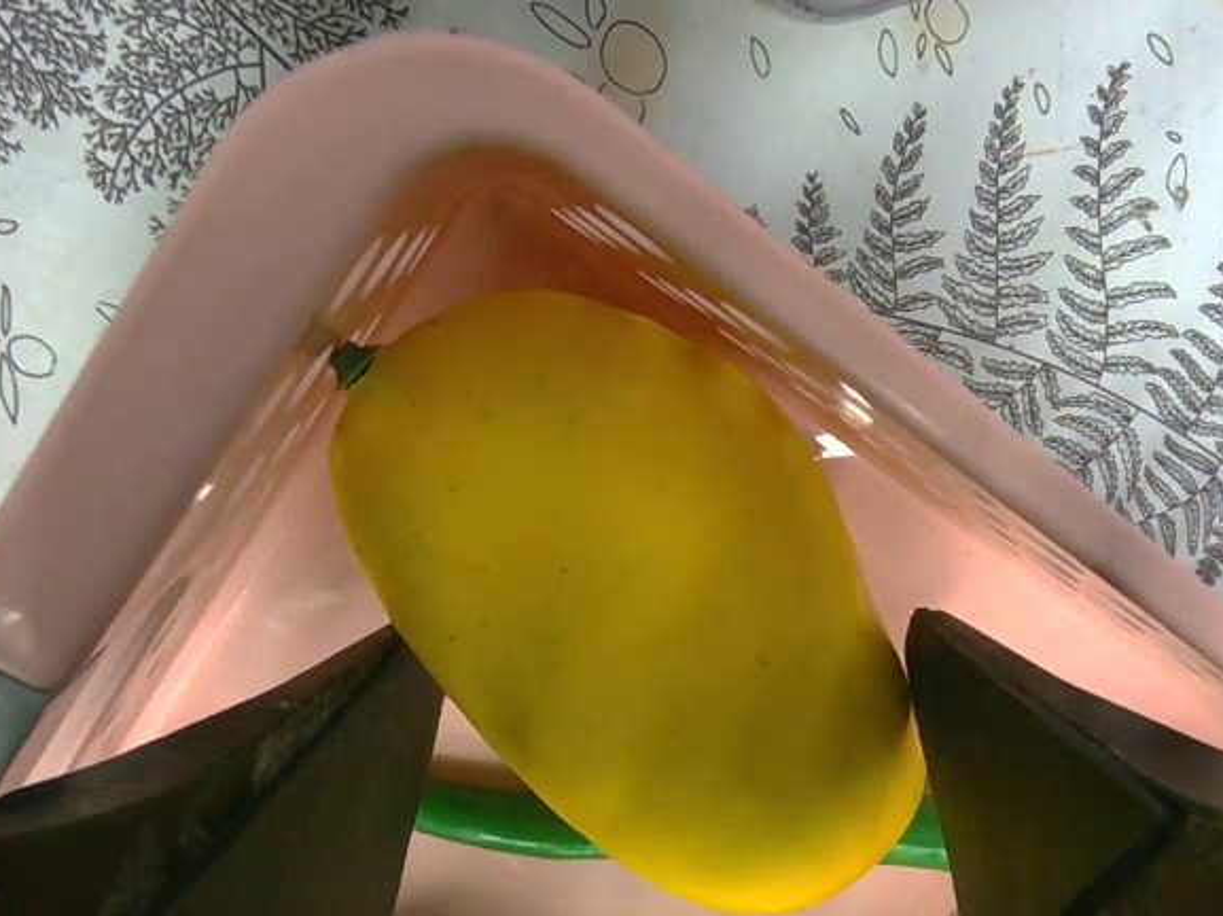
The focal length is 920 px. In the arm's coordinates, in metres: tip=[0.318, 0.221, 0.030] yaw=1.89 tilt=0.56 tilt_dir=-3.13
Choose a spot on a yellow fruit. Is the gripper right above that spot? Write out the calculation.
Yellow fruit: pixel (619, 596)
Spot straight below the gripper: (673, 632)
Gap right in the image ≈ -0.011 m
Gap up in the image ≈ 0.020 m
Image right, in the arm's axes = (cos(yaw), sin(yaw)) = (cos(1.89), sin(1.89)) = (-0.314, 0.949)
Image up, in the arm's axes = (-sin(yaw), cos(yaw)) = (-0.949, -0.314)
Move = gap right × image right + gap up × image up = -0.011 × (-0.314, 0.949) + 0.020 × (-0.949, -0.314) = (-0.016, -0.017) m
New position = tip + move = (0.318, 0.221) + (-0.016, -0.017) = (0.302, 0.204) m
Distance to move = √((-0.016)² + (-0.017)²) = 0.023 m
Lined up (within 0.02 m)? 0.023 ≥ 0.02, so no
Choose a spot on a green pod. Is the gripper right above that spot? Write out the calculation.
Green pod: pixel (492, 817)
Spot straight below the gripper: (673, 632)
Gap right in the image ≈ -0.033 m
Gap up in the image ≈ -0.049 m
Image right, in the arm's axes = (cos(yaw), sin(yaw)) = (cos(1.89), sin(1.89)) = (-0.314, 0.949)
Image up, in the arm's axes = (-sin(yaw), cos(yaw)) = (-0.949, -0.314)
Move = gap right × image right + gap up × image up = -0.033 × (-0.314, 0.949) + (-0.049) × (-0.949, -0.314) = (0.057, -0.016) m
New position = tip + move = (0.318, 0.221) + (0.057, -0.016) = (0.375, 0.205) m
Distance to move = √(0.057² + (-0.016)²) = 0.059 m
Lined up (within 0.02 m)? 0.059 ≥ 0.02, so no
